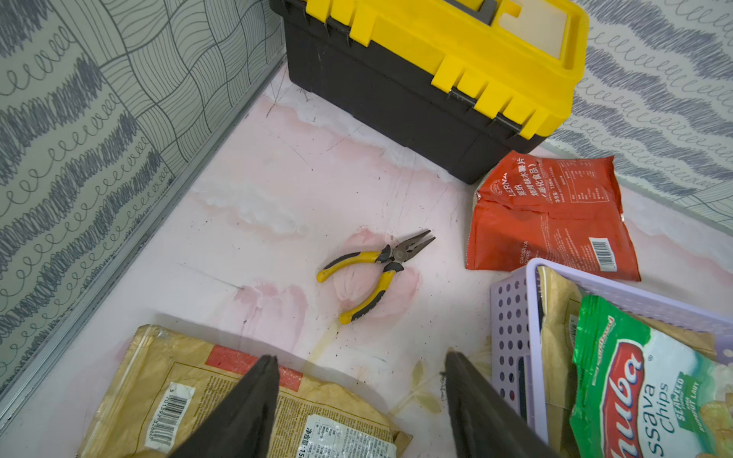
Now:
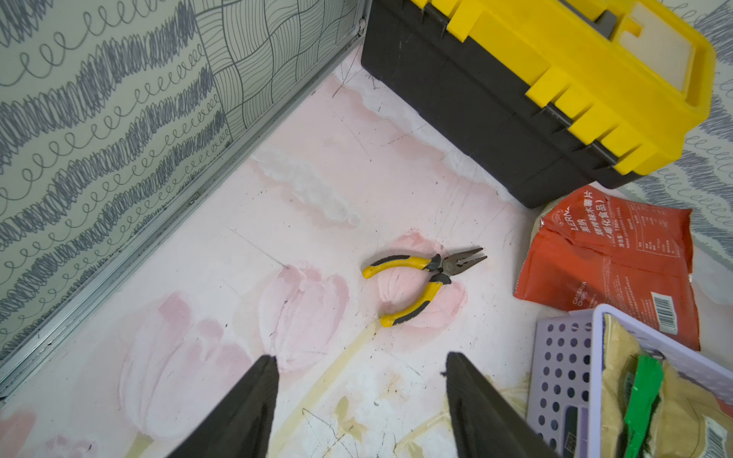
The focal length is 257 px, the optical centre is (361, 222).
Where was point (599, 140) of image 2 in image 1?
[501, 112]
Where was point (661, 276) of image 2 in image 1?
[595, 222]
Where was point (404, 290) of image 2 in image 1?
[360, 285]
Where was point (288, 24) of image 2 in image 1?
[207, 56]
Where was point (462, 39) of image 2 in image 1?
[365, 44]
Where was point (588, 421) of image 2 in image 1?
[531, 366]
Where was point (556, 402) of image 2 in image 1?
[510, 357]
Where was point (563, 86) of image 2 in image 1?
[460, 71]
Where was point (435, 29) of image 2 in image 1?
[342, 38]
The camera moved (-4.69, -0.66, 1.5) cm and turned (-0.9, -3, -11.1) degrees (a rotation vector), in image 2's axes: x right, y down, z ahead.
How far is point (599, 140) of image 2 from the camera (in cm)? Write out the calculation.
Same point in image 1: (501, 112)
Lens distortion: small
Corrected for the turn = (501, 112) rotated by (0.9, 3, 11.1) degrees = (540, 135)
Parallax in x = 540 - 599 = -59 px
Pixels from centre = 540 - 361 = 179 px
Depth = (focal length × move right - pixels from centre × move ahead) / parallax = (257 × (-4.69) - 179 × 1.5) / (-59) = (-1205.33 - 268.5) / (-59) = -1473.83 / (-59) = 25.0 cm
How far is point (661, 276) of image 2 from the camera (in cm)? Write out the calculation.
Same point in image 1: (595, 222)
Lens distortion: small
Corrected for the turn = (595, 222) rotated by (0.9, 3, 11.1) degrees = (616, 267)
Parallax in x = 616 - 661 = -45 px
Pixels from centre = 616 - 361 = 255 px
Depth = (focal length × move right - pixels from centre × move ahead) / parallax = (257 × (-4.69) - 255 × 1.5) / (-45) = (-1205.33 - 382.5) / (-45) = -1587.83 / (-45) = 35.3 cm
